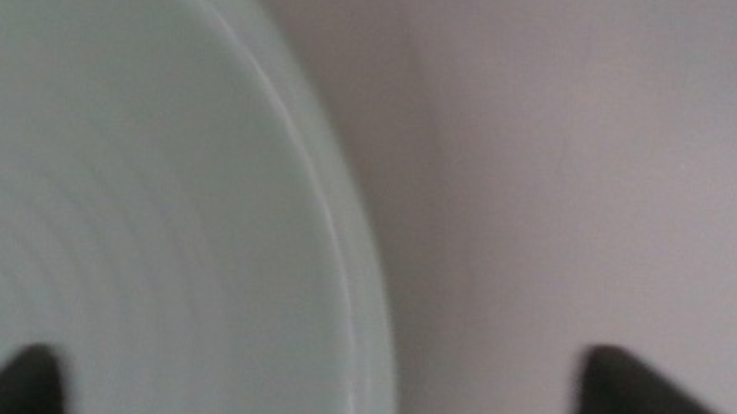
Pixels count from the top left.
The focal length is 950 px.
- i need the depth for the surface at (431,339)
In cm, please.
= 17.6
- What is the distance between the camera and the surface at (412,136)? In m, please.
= 0.170
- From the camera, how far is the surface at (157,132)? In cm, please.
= 17.6
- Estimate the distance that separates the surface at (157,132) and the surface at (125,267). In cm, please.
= 2.8
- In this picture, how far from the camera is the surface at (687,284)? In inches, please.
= 6.6
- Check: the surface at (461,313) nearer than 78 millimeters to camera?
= nope
